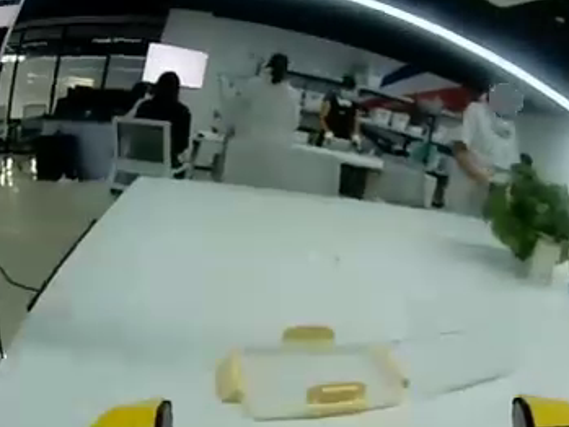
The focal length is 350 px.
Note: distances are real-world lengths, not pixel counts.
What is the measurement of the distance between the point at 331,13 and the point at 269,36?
97.9cm

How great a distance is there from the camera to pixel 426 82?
208.71 inches

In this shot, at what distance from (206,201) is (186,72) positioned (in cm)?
233.0

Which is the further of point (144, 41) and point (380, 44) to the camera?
point (380, 44)

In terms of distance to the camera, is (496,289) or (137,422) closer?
(137,422)

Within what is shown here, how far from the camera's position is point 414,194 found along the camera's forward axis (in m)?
2.666

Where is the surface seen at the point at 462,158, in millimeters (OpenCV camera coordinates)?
(871, -288, 1550)

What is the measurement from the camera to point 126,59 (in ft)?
14.722

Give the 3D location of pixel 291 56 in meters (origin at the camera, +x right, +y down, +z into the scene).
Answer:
(0.025, -2.374, 4.868)

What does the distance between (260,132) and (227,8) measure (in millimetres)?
3116

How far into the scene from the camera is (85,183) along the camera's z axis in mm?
3997

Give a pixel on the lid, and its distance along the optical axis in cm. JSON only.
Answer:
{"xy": [455, 359], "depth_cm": 39.1}

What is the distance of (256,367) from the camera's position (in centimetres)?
34.5

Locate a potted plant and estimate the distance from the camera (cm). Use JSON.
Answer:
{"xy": [542, 222], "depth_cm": 68.8}

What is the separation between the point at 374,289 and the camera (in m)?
0.574

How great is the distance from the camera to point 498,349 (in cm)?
41.6

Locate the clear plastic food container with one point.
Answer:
[308, 380]

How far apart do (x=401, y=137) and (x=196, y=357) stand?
5288mm

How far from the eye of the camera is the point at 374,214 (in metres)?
1.137

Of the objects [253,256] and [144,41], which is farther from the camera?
[144,41]
